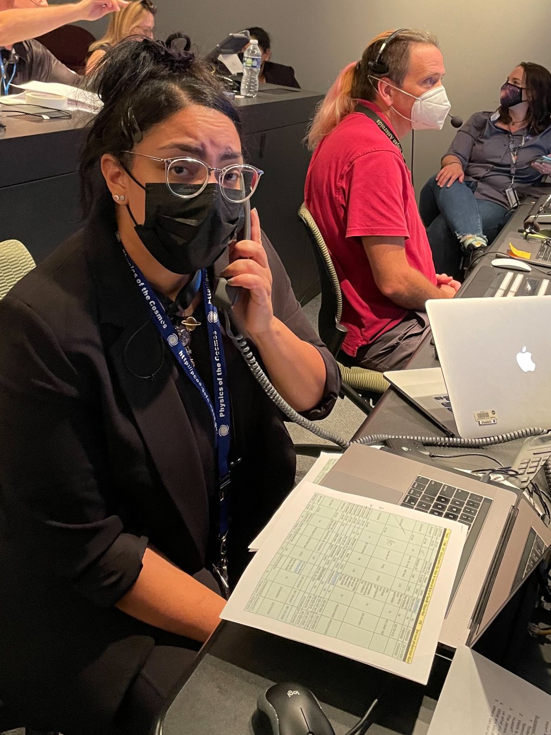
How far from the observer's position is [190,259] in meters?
1.13

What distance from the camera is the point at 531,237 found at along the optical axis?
118 inches

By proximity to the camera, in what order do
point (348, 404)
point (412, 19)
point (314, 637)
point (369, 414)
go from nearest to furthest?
point (314, 637) → point (369, 414) → point (348, 404) → point (412, 19)

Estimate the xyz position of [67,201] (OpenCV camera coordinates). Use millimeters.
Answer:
(-649, -519, 2412)

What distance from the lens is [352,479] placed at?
3.82ft

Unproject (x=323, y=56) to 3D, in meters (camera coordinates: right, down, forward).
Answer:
(0.33, -2.11, 5.16)

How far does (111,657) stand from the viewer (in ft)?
3.77

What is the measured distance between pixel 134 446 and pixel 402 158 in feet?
4.54

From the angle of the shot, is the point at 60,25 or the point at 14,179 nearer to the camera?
the point at 14,179

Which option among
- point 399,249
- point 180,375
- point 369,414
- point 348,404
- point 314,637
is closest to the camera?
point 314,637

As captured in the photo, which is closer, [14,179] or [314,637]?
[314,637]

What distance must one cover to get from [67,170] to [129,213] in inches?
53.2

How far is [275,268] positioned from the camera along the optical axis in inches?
54.8

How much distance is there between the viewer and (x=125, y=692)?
114 cm

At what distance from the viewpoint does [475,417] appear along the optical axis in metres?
1.39

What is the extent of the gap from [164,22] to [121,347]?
4.89m

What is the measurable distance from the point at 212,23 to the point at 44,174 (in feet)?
11.5

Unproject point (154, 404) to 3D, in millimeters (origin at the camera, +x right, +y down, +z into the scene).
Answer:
(-170, 51, 1111)

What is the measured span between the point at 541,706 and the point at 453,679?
0.11 meters

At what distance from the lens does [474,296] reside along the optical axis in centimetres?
218

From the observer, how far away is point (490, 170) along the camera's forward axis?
13.7ft

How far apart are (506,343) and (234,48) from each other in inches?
108

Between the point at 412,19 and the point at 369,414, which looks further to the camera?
the point at 412,19
